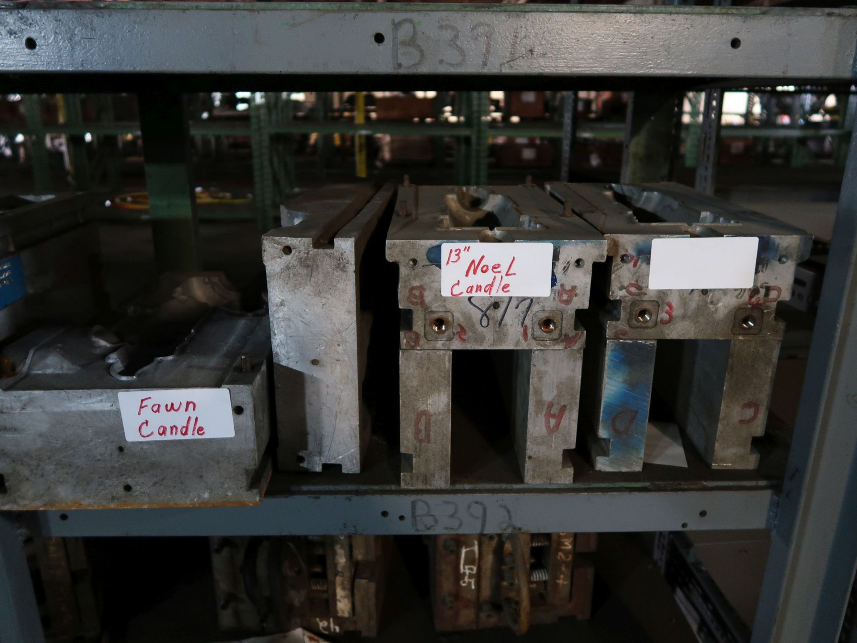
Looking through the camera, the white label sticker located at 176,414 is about 30.5in away.
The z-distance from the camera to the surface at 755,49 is 28.9in.
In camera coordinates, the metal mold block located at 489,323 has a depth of 31.2in.
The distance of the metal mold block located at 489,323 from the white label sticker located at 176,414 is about 11.6in.
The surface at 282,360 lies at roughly 32.6in from the camera.
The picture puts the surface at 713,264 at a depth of 31.0in.
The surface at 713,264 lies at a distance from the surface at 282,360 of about 16.3in.
